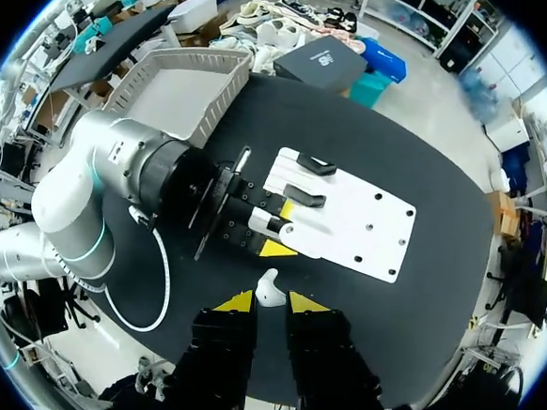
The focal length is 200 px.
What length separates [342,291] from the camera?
0.316 meters

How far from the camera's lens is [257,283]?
0.327 m

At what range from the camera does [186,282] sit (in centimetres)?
32.8

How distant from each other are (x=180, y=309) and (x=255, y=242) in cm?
26.4

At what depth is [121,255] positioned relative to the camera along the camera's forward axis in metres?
0.340

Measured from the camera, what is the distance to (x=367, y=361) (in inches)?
11.28

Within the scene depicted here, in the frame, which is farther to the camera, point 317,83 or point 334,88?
point 334,88

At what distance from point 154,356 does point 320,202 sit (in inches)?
63.83

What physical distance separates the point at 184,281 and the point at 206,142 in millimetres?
280

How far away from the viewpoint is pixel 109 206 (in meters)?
0.360

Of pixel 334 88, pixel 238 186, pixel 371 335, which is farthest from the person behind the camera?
pixel 334 88

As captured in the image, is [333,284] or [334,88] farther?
[334,88]

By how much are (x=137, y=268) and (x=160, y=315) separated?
11.1cm

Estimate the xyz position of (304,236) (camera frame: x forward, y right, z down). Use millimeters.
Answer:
(191, 31, 31)

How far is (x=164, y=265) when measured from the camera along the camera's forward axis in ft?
1.062

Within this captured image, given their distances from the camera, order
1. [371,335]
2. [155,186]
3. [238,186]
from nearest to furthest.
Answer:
1. [155,186]
2. [238,186]
3. [371,335]

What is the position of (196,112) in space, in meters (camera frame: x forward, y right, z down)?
(0.389, -0.171, -0.213)

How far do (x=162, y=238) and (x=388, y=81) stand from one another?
4.615 feet

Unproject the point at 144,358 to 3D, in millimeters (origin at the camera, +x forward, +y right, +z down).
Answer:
(943, -1023, 1189)

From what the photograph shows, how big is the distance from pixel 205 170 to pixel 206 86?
14.29 inches

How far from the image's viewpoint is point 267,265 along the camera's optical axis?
0.330m

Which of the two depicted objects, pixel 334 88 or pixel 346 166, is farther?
pixel 334 88

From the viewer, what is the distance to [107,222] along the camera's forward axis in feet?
1.162
